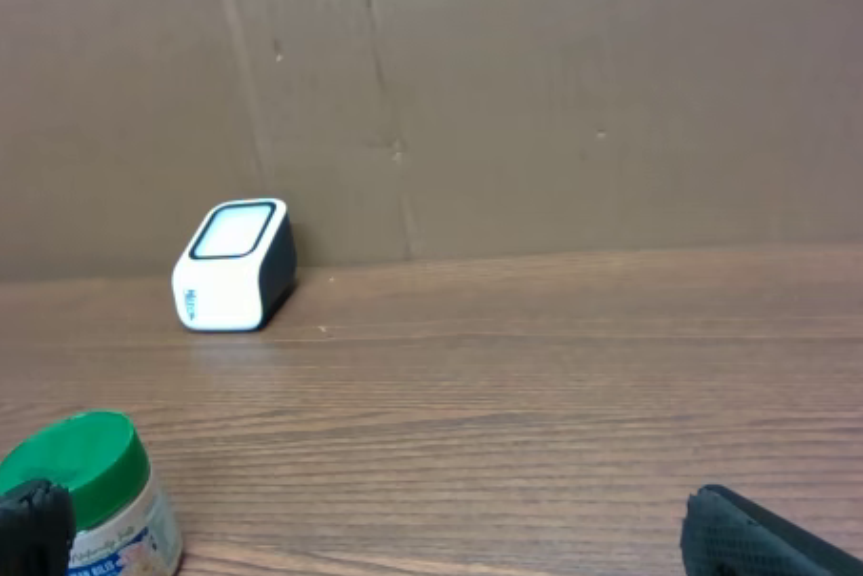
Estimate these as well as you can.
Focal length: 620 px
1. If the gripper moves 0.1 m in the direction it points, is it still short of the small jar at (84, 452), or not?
yes
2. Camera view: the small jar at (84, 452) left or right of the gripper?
left
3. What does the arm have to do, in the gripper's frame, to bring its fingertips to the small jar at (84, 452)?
left by 0.148 m, down by 0.123 m and forward by 0.163 m
